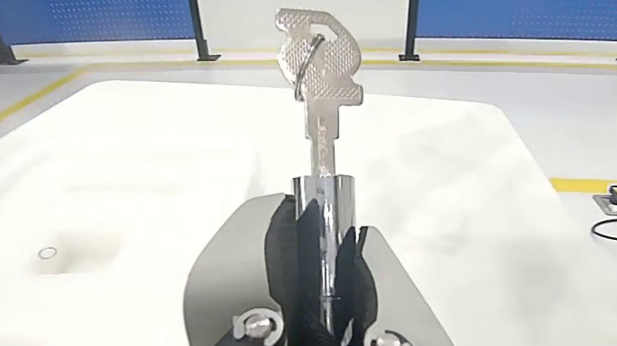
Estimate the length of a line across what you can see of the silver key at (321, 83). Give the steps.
True span ≈ 4.7 cm
Endpoints: (316, 11), (328, 175)
Span in the image = sqrt((328 - 316)^2 + (175 - 11)^2) = 164 px
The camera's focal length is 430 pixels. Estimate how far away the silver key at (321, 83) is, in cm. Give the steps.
Depth = focal length * true span / span in the image = 430 * 4.7 / 164 = 12.3 cm
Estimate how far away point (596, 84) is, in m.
2.442
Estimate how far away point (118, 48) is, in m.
3.099
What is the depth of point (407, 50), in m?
2.857
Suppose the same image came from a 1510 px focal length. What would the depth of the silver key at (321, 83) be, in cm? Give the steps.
Depth = focal length * true span / span in the image = 1510 * 4.7 / 164 = 43.3 cm
